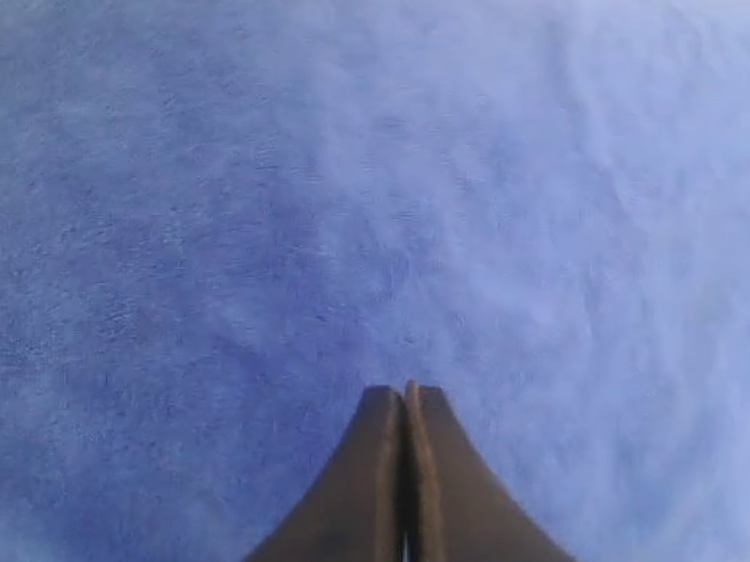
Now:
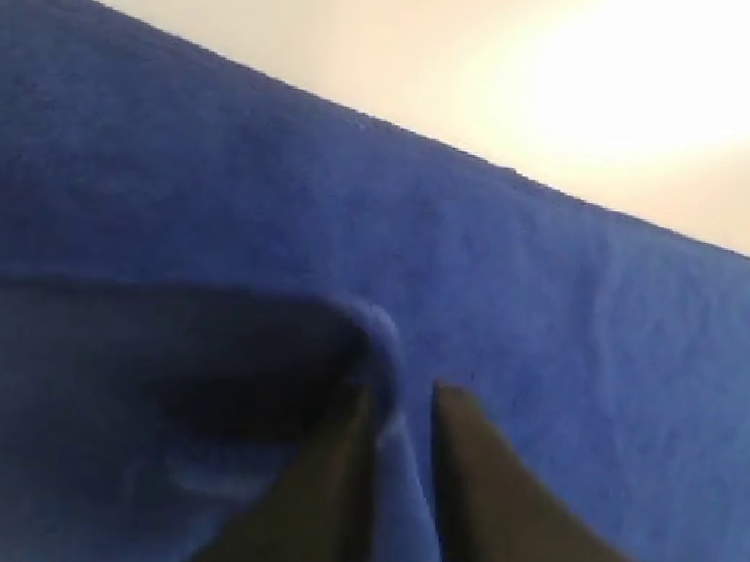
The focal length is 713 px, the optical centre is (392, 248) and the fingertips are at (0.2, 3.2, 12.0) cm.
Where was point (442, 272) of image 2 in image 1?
[388, 47]
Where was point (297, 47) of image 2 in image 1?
out of view
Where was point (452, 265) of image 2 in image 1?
[397, 38]
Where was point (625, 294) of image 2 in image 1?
[604, 40]
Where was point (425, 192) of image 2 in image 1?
out of view
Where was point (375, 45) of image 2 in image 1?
out of view
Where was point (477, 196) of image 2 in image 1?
out of view
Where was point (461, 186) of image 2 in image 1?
out of view
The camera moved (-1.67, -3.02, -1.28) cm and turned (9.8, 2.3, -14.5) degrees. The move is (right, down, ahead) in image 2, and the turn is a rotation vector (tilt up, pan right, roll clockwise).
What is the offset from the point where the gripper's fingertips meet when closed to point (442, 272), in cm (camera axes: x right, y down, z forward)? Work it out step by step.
In image 1: (388, 47)
Lens distortion: small
With the camera's turn undone = (388, 47) rotated by (-9.8, -2.3, 14.5) degrees = (394, 174)
Shift in y = 174 - 272 = -98 px
Pixels from centre = 174 - 248 = -74 px
Depth = (focal length · move down - pixels from centre · move ahead) / shift = (713 · (-3.02) - (-74) · (-1.28)) / (-98) = (-2153.26 - 94.72) / (-98) = -2247.98 / (-98) = 22.9 cm
Right of the camera = (x - centre x) · depth / focal length = (442 - 392) · 22.9 / 713 = 1.6 cm
Down from the camera = (y - centre y) · depth / focal length = (272 - 248) · 22.9 / 713 = 0.8 cm
From the fingertips = (right, down, depth) - fingertips = (1.6, 0.8, 22.9) - (0.2, 3.2, 12.0) = (1.4, -2.4, 10.9) cm
Between the fingers? no
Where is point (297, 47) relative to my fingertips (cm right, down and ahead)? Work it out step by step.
In image 1: out of view, so can't triangulate
Depth ≈ 20.9 cm
Right of the camera = (x - centre x) · depth / focal length = (297 - 392) · 20.9 / 713 = -2.8 cm
Down from the camera = (y - centre y) · depth / focal length = (47 - 248) · 20.9 / 713 = -5.9 cm
From the fingertips = (right, down, depth) - fingertips = (-2.8, -5.9, 20.9) - (0.2, 3.2, 12.0) = (-3.0, -9.1, 8.9) cm
Between the fingers? no
